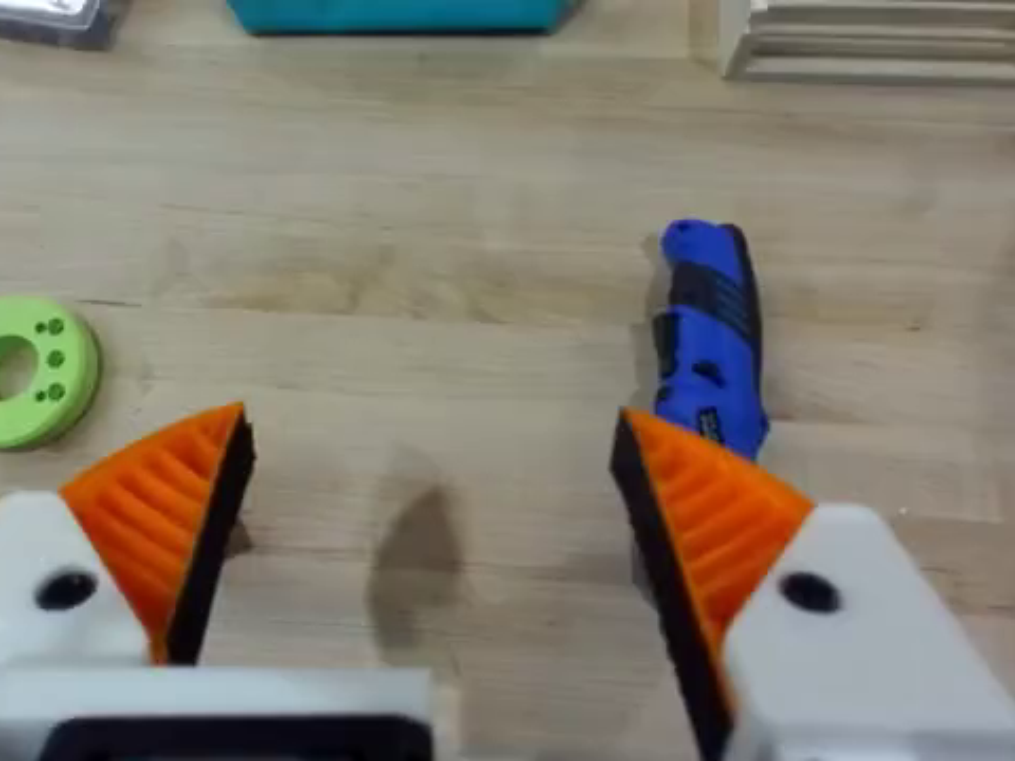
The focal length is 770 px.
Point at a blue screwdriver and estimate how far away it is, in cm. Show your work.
Location: (709, 337)
Edges: (654, 339), (762, 339)
Span in the image = 762 - 654 = 108 px
Real span ≈ 5.3 cm
Depth = focal length × real span / span in the image = 770 × 5.3 / 108 = 37.8 cm
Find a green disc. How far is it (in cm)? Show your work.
Location: (13, 370)
Edges: (16, 297), (16, 447)
Span in the image = 447 - 297 = 150 px
Real span ≈ 8.8 cm
Depth = focal length × real span / span in the image = 770 × 8.8 / 150 = 45.2 cm
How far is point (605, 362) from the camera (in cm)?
43.0
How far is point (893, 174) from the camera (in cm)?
45.2
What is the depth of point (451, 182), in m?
0.471
